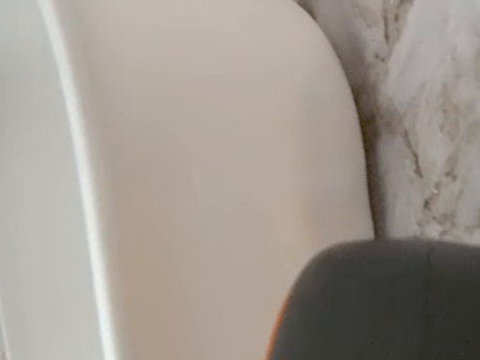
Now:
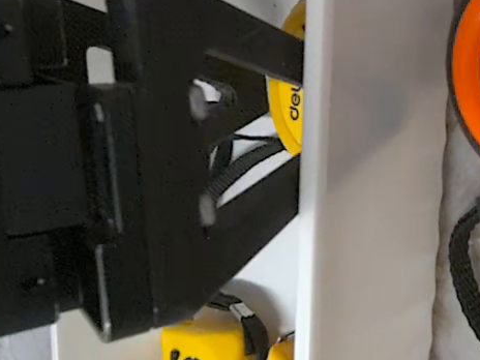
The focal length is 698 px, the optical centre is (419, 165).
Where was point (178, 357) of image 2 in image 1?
out of view
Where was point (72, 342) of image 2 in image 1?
out of view
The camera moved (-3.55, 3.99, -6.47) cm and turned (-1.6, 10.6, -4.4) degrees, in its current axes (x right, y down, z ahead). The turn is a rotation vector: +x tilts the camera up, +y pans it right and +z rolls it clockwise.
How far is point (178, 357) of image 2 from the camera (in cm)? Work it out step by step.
Match in image 1: out of view, so can't triangulate
Depth ≈ 30.0 cm
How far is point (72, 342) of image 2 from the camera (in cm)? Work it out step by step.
Match in image 1: out of view, so can't triangulate
Depth ≈ 29.1 cm
